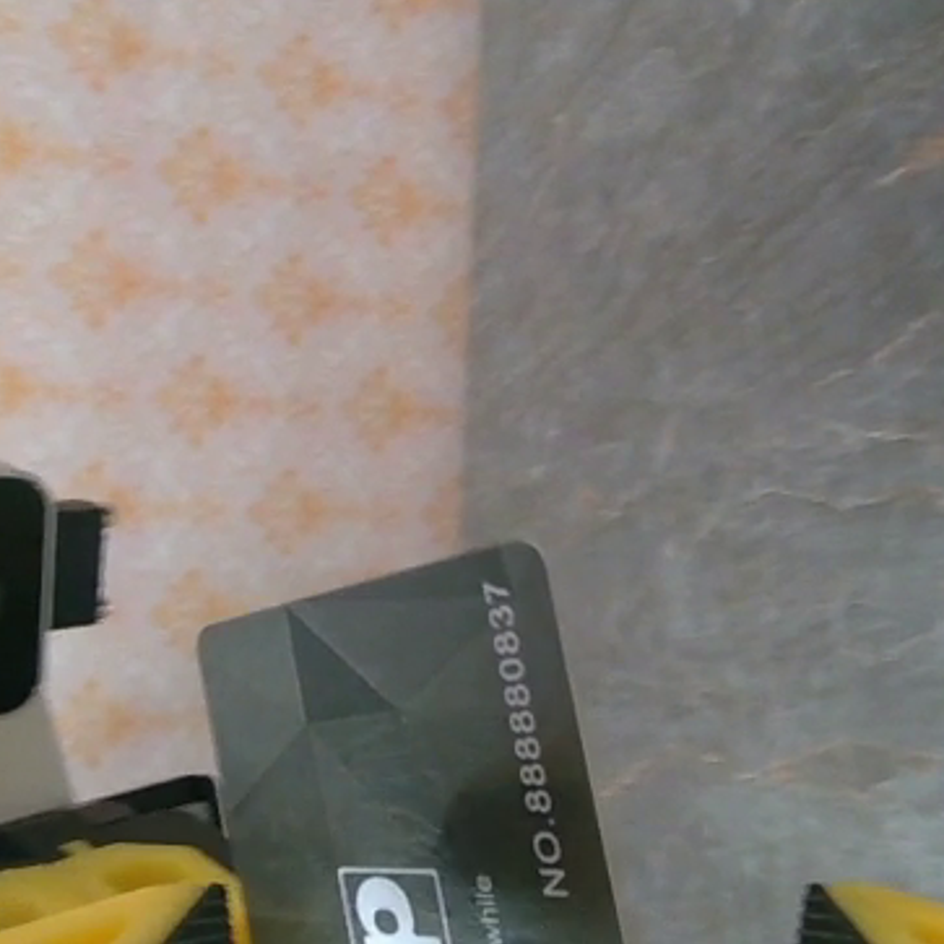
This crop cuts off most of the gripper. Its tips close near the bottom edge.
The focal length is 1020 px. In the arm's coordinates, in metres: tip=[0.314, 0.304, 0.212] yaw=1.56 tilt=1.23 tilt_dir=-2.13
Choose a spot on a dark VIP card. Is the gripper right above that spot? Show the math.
Dark VIP card: pixel (409, 815)
Where the gripper would land: (513, 927)
Gap right in the image ≈ -0.006 m
Gap up in the image ≈ 0.010 m
Image right, in the arm's axes = (cos(yaw), sin(yaw)) = (cos(1.56), sin(1.56)) = (0.011, 1.000)
Image up, in the arm's axes = (-sin(yaw), cos(yaw)) = (-1.000, 0.011)
Move = gap right × image right + gap up × image up = -0.006 × (0.011, 1.000) + 0.010 × (-1.000, 0.011) = (-0.010, -0.006) m
Goal = tip + move = (0.314, 0.304) + (-0.010, -0.006) = (0.304, 0.298) m
Distance to move = √((-0.010)² + (-0.006)²) = 0.012 m
Lined up (within 0.02 m)? 0.012 < 0.02, so yes
